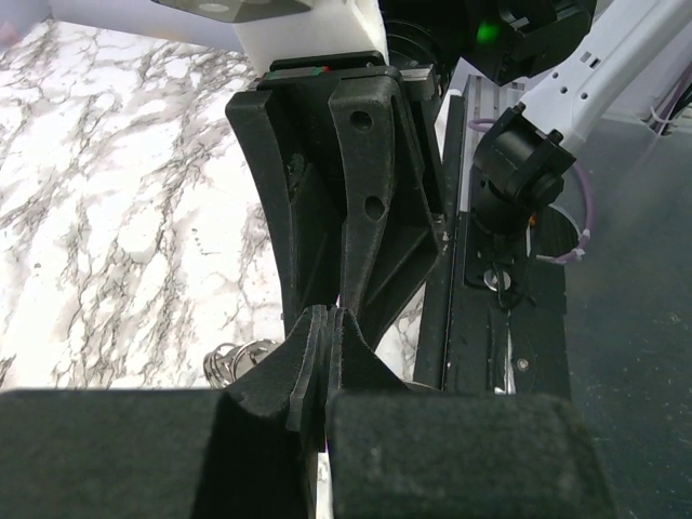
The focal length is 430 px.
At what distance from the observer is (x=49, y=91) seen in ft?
2.027

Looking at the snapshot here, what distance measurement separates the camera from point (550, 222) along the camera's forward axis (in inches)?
21.10

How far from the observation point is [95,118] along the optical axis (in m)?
0.592

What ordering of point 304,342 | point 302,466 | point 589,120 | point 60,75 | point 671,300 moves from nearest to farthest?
point 302,466
point 304,342
point 589,120
point 671,300
point 60,75

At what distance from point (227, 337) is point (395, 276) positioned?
27.2 cm

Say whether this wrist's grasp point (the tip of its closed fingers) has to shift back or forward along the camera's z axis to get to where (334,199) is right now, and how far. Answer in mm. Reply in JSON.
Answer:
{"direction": "forward", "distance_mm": 54}

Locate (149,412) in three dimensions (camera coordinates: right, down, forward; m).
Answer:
(-0.015, 0.011, 0.033)

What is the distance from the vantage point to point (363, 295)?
0.180 meters

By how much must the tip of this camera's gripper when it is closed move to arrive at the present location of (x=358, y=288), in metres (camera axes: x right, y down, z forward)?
(0.010, -0.009, 0.023)

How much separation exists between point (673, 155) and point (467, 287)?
42.1cm

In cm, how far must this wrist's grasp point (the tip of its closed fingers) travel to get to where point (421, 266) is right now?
7.5

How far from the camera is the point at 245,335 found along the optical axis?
0.425 meters

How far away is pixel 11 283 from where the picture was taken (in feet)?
1.446

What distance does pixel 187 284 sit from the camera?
45.3 centimetres

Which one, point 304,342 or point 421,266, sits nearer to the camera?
point 304,342

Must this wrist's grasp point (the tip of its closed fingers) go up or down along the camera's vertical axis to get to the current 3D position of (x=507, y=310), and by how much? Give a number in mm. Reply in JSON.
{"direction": "down", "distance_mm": 31}

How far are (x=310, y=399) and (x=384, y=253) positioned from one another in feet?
0.393

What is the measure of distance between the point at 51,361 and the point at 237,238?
217 mm

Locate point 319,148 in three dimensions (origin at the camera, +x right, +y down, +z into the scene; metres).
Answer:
(-0.013, -0.049, 0.180)

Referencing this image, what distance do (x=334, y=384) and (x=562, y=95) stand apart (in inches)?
15.75

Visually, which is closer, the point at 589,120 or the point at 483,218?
the point at 589,120

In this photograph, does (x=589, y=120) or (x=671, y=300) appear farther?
(x=671, y=300)

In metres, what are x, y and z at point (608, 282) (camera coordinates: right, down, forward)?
(0.300, 0.021, 0.487)

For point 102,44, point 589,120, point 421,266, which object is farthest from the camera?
point 102,44

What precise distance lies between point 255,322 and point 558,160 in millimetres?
334

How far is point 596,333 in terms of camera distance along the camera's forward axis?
0.450m

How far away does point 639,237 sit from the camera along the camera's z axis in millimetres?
529
